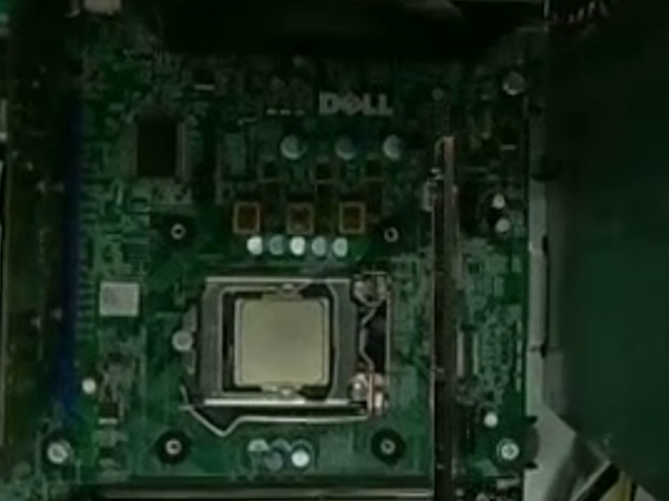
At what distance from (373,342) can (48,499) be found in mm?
124

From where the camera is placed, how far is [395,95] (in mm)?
351

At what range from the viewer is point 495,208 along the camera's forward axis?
0.35m

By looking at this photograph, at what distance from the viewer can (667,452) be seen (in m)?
0.24

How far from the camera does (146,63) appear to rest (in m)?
0.35

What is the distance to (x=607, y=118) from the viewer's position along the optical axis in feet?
0.95

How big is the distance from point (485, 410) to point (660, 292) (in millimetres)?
122

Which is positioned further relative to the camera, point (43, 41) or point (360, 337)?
point (360, 337)

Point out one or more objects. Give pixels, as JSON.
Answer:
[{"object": "ram", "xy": [445, 332]}]

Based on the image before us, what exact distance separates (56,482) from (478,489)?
0.15m

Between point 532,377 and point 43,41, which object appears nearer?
point 43,41

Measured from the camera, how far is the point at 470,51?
0.949ft

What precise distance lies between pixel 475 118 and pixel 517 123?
1.6 cm

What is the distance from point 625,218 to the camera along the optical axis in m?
0.28

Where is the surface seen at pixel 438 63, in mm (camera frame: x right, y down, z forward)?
(37, -67, 350)

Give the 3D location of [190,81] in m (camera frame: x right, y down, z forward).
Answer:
(-0.050, -0.060, 0.348)

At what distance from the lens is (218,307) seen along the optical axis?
0.35 meters
